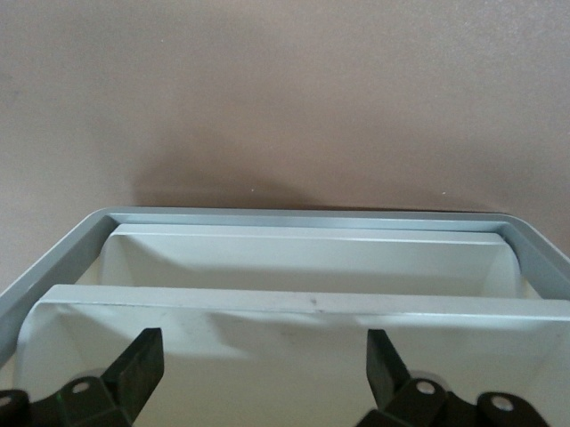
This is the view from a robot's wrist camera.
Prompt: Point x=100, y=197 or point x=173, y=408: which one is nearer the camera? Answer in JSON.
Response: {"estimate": "point x=173, y=408"}

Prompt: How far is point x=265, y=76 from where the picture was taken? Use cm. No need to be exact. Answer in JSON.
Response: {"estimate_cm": 19}

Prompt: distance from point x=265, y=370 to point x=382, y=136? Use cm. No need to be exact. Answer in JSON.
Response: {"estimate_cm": 15}

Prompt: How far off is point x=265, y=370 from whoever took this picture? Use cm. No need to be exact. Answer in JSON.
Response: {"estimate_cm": 17}

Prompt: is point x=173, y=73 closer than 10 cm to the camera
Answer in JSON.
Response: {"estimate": false}

